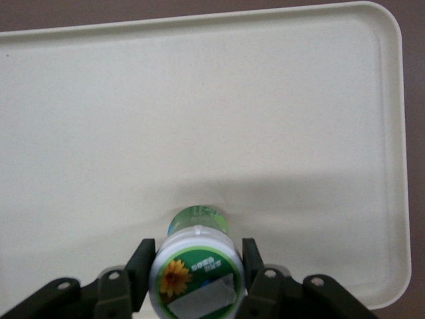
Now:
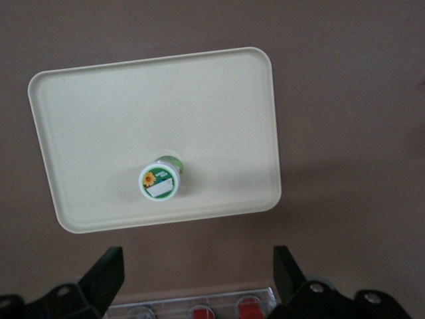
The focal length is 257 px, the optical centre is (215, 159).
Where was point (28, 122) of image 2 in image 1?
out of view
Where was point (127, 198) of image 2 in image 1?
hidden
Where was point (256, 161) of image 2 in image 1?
[363, 213]
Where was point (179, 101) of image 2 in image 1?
[226, 100]
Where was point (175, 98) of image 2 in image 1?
[219, 95]
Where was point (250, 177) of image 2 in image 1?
[351, 242]
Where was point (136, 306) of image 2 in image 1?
out of view
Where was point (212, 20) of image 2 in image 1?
out of view
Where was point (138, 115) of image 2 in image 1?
[147, 126]
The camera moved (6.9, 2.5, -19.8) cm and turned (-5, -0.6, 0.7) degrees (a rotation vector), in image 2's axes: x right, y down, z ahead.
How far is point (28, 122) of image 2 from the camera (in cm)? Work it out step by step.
Same point in image 1: out of view, so can't triangulate
Depth ≈ 41.0 cm
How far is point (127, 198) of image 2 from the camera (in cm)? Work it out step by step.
Same point in image 1: hidden, so can't triangulate
Depth ≈ 43.5 cm
